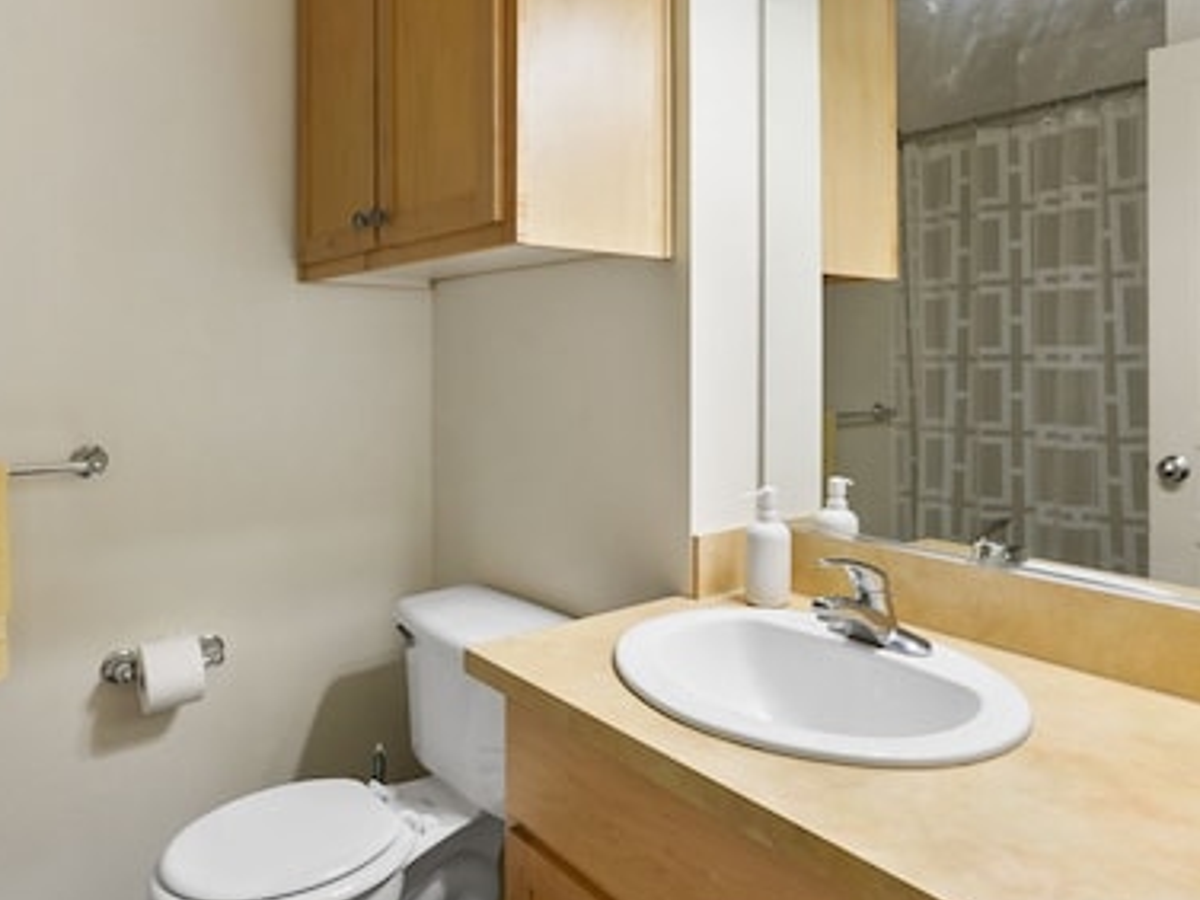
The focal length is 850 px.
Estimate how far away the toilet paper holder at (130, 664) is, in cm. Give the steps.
Edge pixels: (99, 672), (225, 650)
Real span ≈ 25.0 cm
Apparent span = √((225 - 99)² + (672 - 650)²) = 128 px
Depth = focal length · real span / apparent span = 850 · 25.0 / 128 = 166.0 cm
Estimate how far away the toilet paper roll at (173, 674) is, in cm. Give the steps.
Edge pixels: (173, 637), (173, 709)
Real span ≈ 14.0 cm
Apparent span = 709 - 637 = 72 px
Depth = focal length · real span / apparent span = 850 · 14.0 / 72 = 165.3 cm
